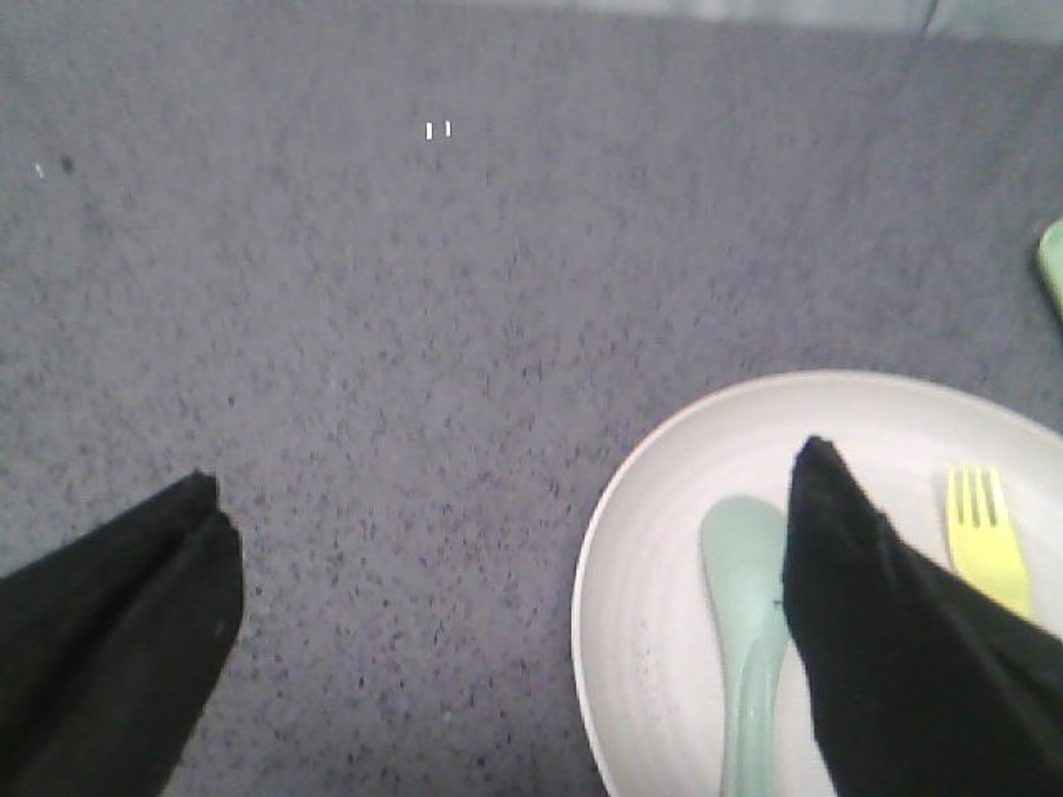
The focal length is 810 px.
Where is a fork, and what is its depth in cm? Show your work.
Location: (982, 535)
Opposite edges: (951, 555), (1016, 536)
Span in pixels = sqrt((1016 - 951)^2 + (555 - 536)^2) = 68 px
Real span: about 2.6 cm
Distance = focal length * real span / span in pixels = 810 * 2.6 / 68 = 31.0 cm
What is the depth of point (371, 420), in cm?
35.3
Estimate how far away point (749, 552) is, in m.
0.301
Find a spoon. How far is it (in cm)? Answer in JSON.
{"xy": [743, 567], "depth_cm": 29.8}
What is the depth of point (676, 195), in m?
0.462
